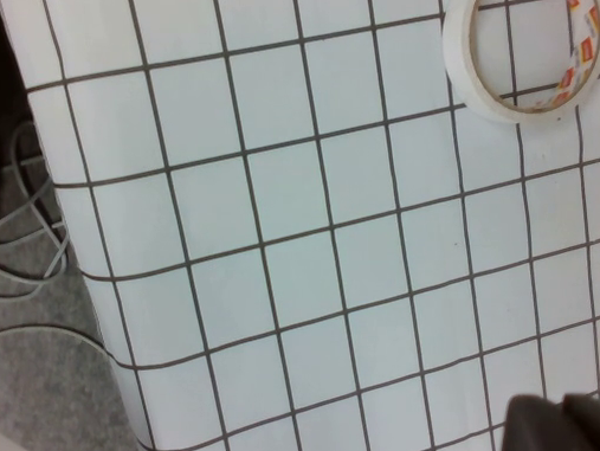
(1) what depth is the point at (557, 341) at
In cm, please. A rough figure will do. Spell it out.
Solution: Forty-five centimetres
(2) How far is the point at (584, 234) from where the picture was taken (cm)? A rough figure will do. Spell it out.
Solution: Forty-four centimetres
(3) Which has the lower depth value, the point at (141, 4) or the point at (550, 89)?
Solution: The point at (141, 4)
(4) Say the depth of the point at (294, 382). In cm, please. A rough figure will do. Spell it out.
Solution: Thirty-nine centimetres
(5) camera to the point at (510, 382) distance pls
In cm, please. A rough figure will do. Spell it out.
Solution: Forty-four centimetres
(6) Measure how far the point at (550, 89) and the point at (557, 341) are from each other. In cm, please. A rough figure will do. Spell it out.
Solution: Fifteen centimetres
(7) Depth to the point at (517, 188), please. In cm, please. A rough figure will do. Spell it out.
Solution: Forty-two centimetres
